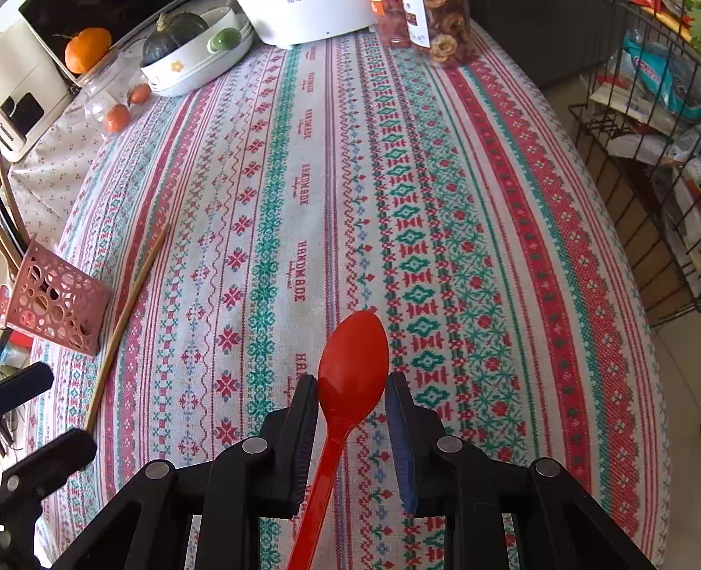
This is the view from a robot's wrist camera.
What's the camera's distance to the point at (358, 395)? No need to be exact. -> 5 inches
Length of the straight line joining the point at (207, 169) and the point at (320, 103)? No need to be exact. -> 5 inches
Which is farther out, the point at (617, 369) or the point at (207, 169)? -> The point at (207, 169)
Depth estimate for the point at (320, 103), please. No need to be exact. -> 10 inches
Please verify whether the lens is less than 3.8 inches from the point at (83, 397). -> Nope
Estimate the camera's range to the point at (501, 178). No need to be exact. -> 7 inches
